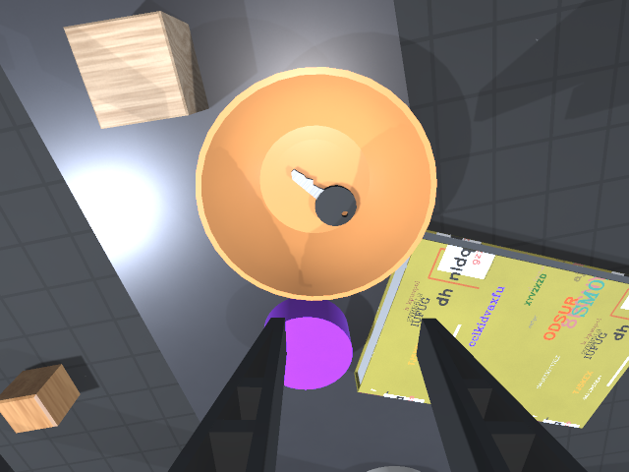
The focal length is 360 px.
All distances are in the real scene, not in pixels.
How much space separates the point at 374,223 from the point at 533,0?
5.53 inches

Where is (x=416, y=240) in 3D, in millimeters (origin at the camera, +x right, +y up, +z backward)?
(55, -2, -197)

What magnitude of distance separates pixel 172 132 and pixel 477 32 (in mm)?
174

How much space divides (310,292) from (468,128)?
13.3 cm

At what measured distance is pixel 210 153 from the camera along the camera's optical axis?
179 millimetres

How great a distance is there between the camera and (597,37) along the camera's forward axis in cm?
19.4

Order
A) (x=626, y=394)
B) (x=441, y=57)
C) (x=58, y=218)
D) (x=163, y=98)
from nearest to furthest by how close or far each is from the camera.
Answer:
(x=163, y=98), (x=441, y=57), (x=58, y=218), (x=626, y=394)

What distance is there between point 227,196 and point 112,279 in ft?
0.359

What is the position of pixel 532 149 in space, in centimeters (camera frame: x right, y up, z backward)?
(13.0, 5.2, -21.7)

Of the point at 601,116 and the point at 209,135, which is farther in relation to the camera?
the point at 601,116

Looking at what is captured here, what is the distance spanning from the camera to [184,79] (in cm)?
16.5

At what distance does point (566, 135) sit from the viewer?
214mm

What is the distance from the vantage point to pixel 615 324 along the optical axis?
0.804 feet

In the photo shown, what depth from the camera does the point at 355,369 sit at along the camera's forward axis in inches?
11.03

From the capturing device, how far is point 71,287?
0.802 feet

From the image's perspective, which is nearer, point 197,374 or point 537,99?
point 537,99

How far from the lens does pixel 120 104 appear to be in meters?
0.161

